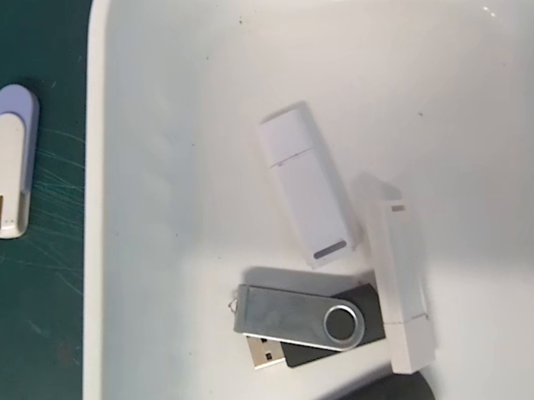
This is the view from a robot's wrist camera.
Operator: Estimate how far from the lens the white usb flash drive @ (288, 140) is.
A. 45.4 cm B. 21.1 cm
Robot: B
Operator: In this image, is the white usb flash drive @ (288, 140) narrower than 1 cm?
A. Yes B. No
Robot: B
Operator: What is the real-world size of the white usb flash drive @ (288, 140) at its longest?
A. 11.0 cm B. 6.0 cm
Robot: B
